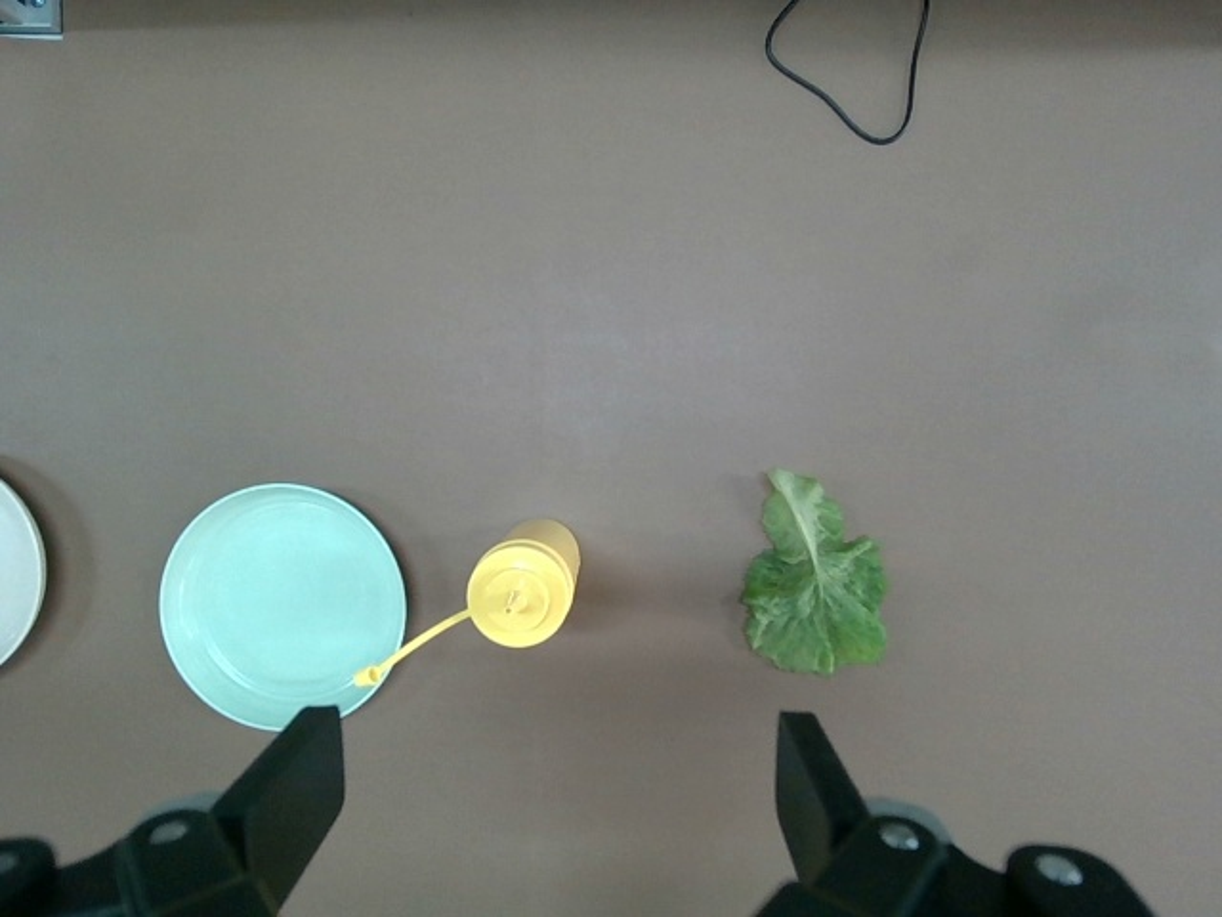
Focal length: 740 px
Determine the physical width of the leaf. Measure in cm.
11.1 centimetres
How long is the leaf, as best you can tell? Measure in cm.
15.6 centimetres
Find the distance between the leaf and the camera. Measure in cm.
58.5 centimetres
